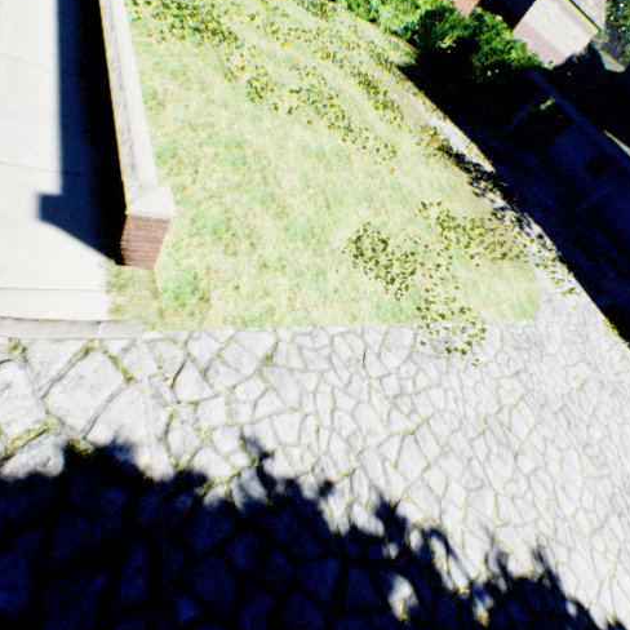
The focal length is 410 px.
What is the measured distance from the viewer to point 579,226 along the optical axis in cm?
1565

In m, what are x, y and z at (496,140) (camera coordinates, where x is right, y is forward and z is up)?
(8.11, 17.34, 7.82)

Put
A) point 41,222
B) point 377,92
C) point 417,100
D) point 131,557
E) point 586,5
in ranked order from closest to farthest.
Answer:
point 131,557 → point 41,222 → point 377,92 → point 417,100 → point 586,5

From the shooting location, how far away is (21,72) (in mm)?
5708

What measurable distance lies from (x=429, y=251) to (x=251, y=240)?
411cm

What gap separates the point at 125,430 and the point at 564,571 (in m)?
5.58

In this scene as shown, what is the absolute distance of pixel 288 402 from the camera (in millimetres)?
4826

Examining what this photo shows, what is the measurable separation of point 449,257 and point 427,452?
4750 millimetres

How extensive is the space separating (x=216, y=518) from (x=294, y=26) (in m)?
14.3

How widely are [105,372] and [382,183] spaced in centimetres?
721

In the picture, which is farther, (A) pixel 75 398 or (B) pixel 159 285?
(B) pixel 159 285

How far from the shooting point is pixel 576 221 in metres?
15.9

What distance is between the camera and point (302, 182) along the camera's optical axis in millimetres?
7662

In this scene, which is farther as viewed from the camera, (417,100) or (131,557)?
(417,100)

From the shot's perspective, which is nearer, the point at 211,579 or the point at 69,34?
the point at 211,579

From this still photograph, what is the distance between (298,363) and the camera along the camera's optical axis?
5209 mm

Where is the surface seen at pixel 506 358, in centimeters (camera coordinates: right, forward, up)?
(361, 752, -79)

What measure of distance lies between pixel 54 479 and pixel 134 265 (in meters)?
2.27

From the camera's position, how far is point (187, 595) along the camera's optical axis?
3.44 meters

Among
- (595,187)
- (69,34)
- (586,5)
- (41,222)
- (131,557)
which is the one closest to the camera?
(131,557)

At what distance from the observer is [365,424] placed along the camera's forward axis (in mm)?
5153

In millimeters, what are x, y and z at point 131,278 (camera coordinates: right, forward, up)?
(-1993, 4700, 422)

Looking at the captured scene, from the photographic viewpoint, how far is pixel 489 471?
5.67 meters
